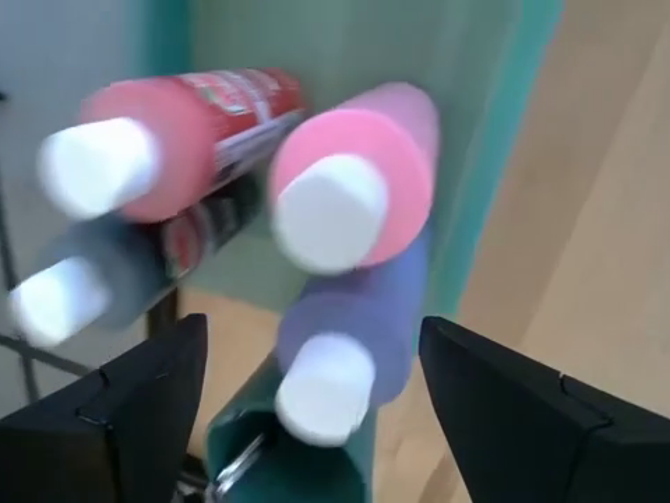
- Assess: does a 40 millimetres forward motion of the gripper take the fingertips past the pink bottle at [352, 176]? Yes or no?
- yes
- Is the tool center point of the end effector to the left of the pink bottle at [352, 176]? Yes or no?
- yes
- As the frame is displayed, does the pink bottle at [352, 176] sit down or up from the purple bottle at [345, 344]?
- up
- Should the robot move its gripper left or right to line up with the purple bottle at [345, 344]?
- right
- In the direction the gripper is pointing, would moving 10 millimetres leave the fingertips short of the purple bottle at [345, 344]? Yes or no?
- yes
